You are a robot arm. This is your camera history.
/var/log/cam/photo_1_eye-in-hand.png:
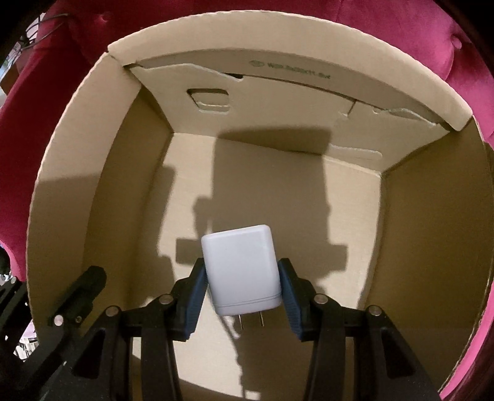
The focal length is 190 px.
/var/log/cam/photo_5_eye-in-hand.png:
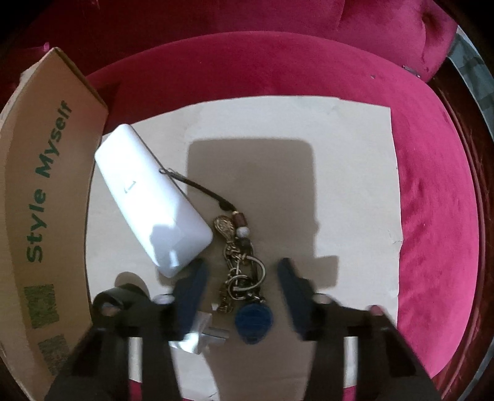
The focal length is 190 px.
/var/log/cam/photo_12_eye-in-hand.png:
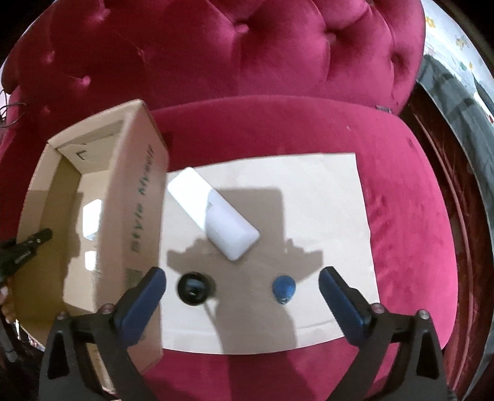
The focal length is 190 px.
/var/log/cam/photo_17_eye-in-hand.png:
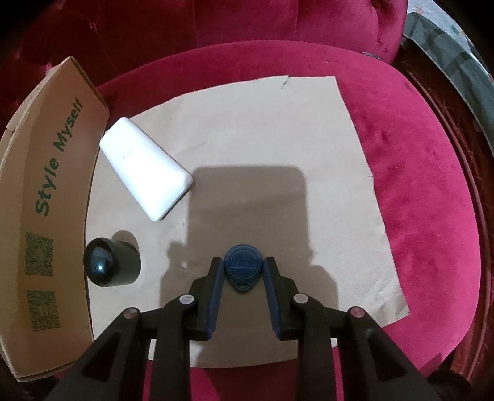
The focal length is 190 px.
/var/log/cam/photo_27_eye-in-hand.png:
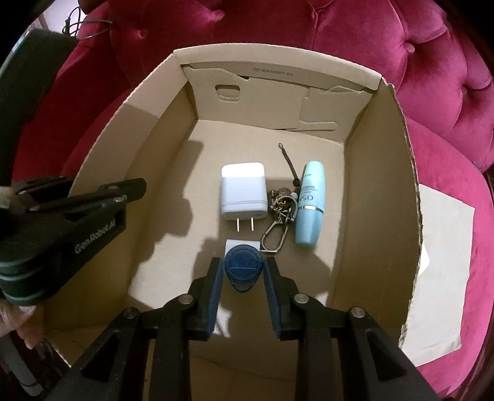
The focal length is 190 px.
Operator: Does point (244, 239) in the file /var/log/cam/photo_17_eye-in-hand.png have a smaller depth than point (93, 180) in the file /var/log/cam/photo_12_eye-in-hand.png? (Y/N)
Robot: Y
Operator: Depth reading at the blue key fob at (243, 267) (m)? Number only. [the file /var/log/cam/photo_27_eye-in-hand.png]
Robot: 0.125
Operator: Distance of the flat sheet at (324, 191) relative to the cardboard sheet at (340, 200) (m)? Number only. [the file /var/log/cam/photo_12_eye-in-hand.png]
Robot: 0.026
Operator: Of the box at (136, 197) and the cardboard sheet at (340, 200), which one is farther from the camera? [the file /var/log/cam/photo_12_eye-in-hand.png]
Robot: cardboard sheet
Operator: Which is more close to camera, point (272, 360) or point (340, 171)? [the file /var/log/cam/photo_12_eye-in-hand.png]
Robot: point (272, 360)
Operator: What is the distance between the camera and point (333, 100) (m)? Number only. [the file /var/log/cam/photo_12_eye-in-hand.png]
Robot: 0.327
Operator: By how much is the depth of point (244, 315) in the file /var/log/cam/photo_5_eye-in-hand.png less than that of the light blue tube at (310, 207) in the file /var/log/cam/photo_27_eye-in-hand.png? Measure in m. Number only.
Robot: 0.049
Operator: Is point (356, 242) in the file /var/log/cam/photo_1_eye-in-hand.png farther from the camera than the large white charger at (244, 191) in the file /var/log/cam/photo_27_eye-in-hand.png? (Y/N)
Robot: N
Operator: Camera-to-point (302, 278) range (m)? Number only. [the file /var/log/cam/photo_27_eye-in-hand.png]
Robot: 0.169
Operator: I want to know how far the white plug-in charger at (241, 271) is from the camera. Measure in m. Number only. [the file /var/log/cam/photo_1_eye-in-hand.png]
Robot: 0.104
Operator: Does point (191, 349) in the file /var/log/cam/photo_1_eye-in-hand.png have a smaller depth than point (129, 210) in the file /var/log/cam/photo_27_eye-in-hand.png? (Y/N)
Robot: Y
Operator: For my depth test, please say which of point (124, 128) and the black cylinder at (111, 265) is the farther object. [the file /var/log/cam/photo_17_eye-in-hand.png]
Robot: point (124, 128)
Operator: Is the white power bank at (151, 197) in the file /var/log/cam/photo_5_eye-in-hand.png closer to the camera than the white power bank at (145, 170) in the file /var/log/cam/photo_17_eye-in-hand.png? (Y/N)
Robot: Y
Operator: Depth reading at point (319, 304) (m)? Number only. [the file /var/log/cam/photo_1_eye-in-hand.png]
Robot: 0.074
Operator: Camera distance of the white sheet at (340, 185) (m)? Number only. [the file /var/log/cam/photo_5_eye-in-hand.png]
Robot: 0.127
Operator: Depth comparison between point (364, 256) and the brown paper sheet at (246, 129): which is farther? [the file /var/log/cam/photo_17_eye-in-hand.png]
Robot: brown paper sheet at (246, 129)
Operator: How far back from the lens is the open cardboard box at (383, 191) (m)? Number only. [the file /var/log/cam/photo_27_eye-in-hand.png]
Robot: 0.113
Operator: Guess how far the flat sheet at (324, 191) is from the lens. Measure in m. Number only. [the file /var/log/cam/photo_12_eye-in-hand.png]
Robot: 0.239
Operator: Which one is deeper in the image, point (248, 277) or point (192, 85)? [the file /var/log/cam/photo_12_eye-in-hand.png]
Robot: point (192, 85)
